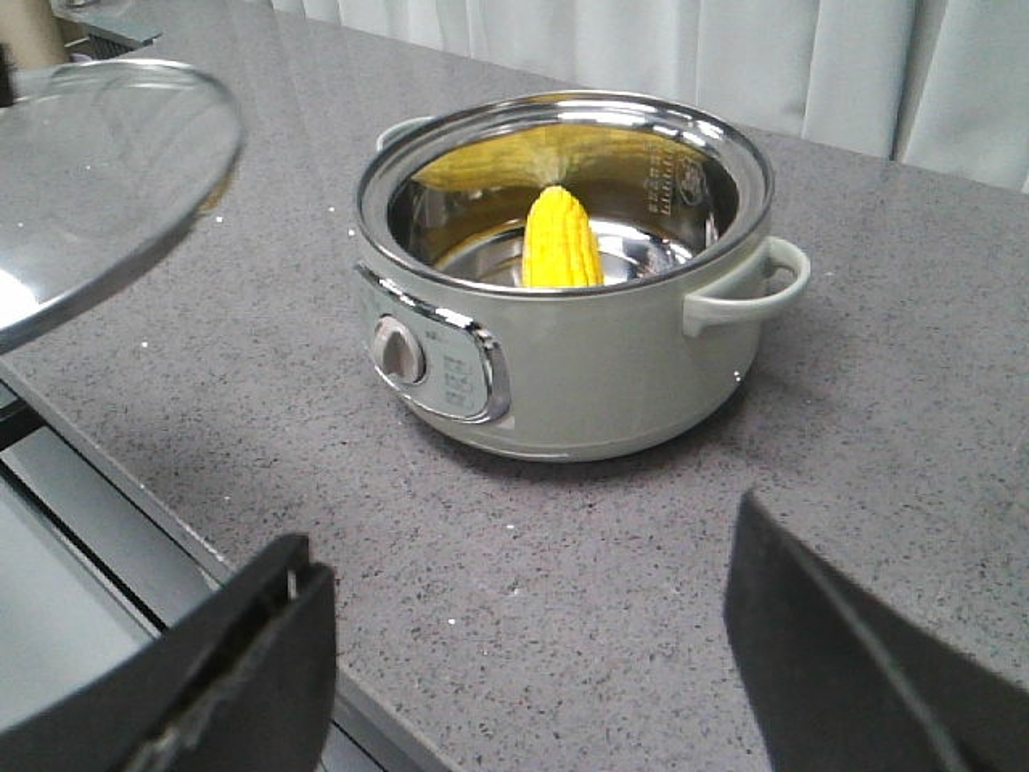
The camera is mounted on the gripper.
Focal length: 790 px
the pot at x=584, y=373 - width (m):
0.224
the pot at x=584, y=373 vs the corn at x=558, y=253 closest:
pot
